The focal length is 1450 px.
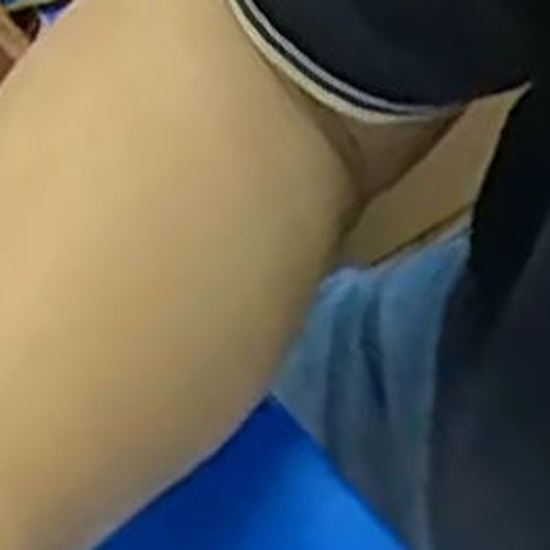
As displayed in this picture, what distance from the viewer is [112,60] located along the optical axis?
0.33 meters

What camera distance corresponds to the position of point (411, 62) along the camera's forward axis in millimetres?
324

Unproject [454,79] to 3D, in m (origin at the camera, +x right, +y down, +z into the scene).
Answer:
(0.039, -0.043, 0.325)

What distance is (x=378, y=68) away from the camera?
326 mm

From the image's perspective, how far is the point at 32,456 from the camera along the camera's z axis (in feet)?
0.91

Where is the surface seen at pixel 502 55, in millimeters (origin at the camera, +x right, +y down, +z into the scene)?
(49, -47, 317)

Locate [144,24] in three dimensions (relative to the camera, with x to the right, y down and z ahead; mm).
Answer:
(-30, -58, 333)

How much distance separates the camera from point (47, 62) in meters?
0.34

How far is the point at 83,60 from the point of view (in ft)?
1.09

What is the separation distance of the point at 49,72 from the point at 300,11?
0.06m

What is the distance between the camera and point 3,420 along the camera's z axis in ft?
0.89

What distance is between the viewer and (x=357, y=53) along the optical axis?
1.064ft

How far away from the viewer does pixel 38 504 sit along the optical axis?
27.7 cm
